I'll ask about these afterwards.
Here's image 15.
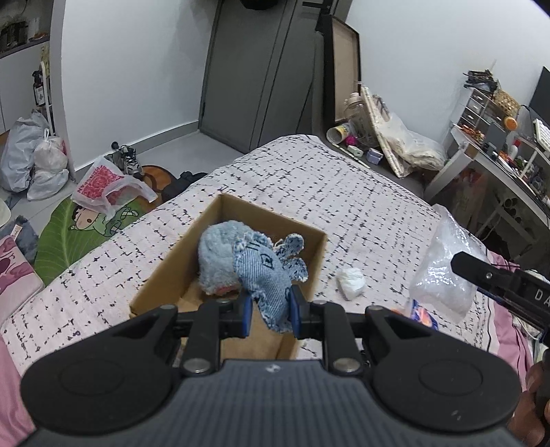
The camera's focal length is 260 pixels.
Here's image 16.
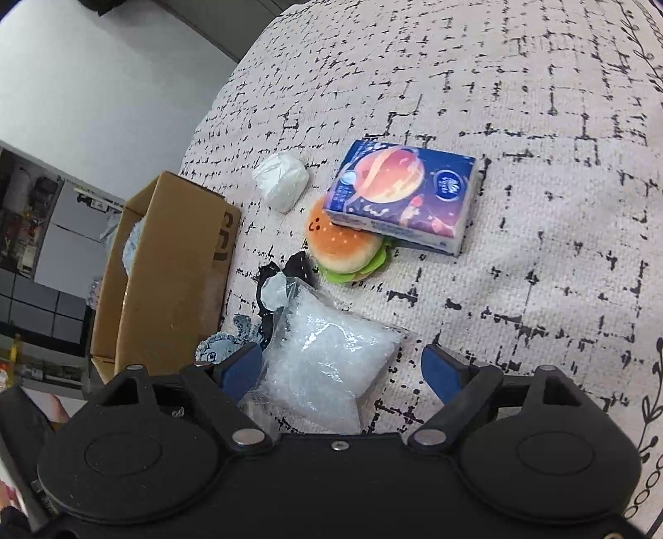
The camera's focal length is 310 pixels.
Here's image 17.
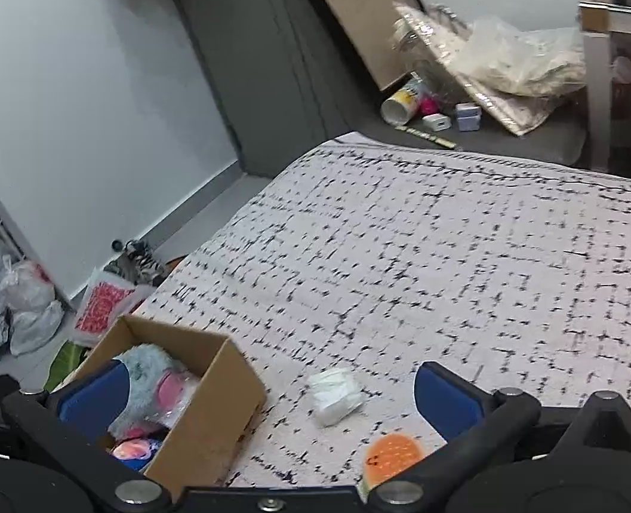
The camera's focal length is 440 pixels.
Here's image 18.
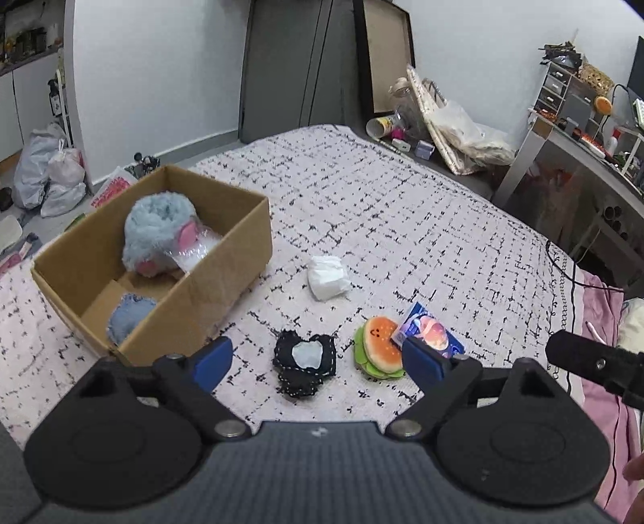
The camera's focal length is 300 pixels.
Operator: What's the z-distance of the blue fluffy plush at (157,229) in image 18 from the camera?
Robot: ~26.4 cm
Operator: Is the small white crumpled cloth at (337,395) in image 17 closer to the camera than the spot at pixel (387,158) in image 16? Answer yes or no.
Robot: No
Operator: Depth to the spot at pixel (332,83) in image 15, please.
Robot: ~74.9 cm
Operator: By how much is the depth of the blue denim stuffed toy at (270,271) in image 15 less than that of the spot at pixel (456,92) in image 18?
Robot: 71.9 cm
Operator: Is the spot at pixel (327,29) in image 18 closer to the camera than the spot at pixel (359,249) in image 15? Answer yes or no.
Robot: No
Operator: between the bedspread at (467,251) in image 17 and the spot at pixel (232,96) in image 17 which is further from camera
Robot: The spot at pixel (232,96) in image 17
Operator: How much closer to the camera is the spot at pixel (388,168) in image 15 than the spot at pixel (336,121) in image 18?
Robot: 43.1 cm
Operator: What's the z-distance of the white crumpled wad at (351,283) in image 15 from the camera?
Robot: ~35.8 cm
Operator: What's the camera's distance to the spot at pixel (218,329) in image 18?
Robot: ~28.0 cm
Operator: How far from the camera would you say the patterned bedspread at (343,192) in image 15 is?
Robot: ~57.2 cm
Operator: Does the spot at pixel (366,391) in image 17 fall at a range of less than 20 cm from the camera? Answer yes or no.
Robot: No
